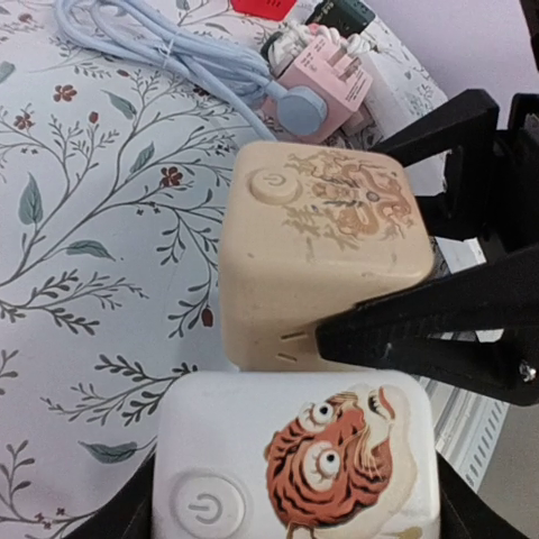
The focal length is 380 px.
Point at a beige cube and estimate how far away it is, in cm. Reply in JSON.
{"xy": [325, 235], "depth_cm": 9.3}
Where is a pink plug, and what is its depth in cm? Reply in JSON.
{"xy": [322, 67], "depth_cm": 26.3}
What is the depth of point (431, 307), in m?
0.086
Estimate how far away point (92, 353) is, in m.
0.169
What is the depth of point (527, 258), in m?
0.079
